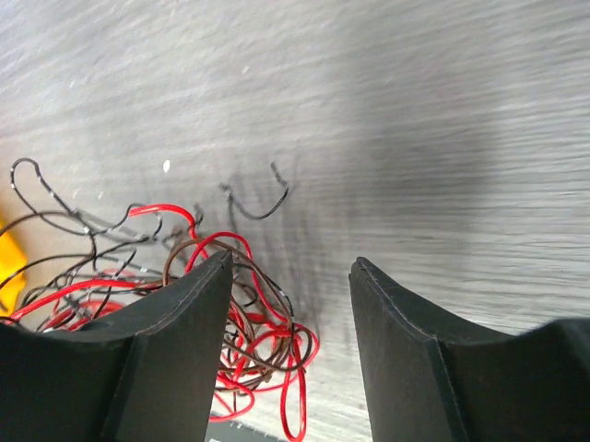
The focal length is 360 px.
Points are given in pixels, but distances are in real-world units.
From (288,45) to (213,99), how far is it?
51mm

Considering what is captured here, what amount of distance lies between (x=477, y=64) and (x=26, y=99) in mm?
317

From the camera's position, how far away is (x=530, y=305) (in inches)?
5.51

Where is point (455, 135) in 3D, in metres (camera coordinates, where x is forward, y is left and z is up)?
(0.135, -0.060, 0.032)

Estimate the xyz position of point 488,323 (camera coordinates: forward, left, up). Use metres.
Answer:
(0.150, -0.081, -0.043)

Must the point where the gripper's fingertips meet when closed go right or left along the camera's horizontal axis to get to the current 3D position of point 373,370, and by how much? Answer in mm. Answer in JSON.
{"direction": "right", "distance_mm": 26}

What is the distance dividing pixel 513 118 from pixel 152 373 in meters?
0.135

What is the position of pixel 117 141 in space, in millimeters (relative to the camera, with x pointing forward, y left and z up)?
(237, 118, 53)

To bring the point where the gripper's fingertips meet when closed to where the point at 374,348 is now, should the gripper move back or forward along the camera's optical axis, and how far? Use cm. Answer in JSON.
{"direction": "back", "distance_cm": 4.3}

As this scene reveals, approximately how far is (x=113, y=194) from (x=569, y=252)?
264mm

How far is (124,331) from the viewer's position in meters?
0.070

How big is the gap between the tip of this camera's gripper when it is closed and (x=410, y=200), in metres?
0.057

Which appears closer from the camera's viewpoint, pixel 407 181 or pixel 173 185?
pixel 407 181

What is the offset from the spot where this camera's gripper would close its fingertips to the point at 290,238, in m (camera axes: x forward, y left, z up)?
(0.040, 0.000, 0.009)

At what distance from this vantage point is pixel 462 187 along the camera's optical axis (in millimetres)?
140

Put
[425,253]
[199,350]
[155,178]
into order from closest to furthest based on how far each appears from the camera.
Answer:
1. [199,350]
2. [425,253]
3. [155,178]

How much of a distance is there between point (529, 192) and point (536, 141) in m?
0.018

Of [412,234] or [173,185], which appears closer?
[412,234]

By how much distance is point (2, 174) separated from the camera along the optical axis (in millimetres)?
338

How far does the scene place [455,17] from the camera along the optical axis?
124mm

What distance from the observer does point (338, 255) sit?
0.582 feet

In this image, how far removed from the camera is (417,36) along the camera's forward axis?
0.132m

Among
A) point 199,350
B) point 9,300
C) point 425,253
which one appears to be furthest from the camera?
point 9,300

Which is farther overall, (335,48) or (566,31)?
(335,48)

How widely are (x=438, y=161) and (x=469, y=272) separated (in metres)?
0.048

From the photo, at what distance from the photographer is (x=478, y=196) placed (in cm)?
13.8

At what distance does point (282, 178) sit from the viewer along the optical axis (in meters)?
0.180
